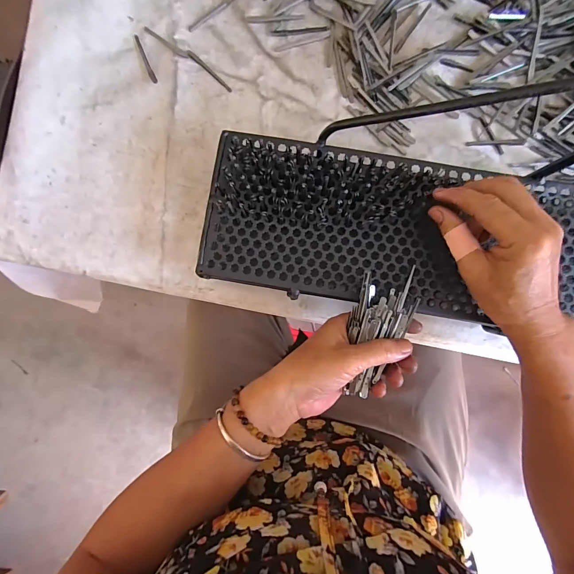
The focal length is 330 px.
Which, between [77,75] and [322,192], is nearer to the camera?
[322,192]

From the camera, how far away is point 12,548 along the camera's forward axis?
0.935m

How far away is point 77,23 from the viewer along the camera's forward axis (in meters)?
0.393

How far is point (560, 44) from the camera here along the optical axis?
14.66 inches

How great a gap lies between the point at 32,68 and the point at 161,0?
0.174 m

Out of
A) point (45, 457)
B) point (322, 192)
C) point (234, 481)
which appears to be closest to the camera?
point (234, 481)

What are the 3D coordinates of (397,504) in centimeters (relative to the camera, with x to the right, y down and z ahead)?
(10.9, 21.4, 32.4)

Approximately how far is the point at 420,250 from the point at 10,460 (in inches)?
51.73

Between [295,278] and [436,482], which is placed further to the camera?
[436,482]

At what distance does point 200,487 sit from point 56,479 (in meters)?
1.032

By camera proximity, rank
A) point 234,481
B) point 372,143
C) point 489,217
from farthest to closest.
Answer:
point 372,143, point 234,481, point 489,217

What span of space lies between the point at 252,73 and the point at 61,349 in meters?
0.981

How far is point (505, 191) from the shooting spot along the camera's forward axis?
24.9 cm

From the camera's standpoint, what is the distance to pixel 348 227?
0.316 metres

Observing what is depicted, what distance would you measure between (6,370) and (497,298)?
1304mm

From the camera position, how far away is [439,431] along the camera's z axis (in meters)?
0.407

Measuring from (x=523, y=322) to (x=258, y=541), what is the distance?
0.248 metres

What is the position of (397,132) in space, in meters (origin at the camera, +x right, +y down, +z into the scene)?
(0.126, -0.176, 0.377)

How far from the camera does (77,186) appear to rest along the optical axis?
0.393 metres

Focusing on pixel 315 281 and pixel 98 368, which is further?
pixel 98 368

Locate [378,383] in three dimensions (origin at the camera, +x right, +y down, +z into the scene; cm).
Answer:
(8.0, 8.4, 28.9)

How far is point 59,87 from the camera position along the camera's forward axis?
394mm

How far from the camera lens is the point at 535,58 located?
1.215 feet
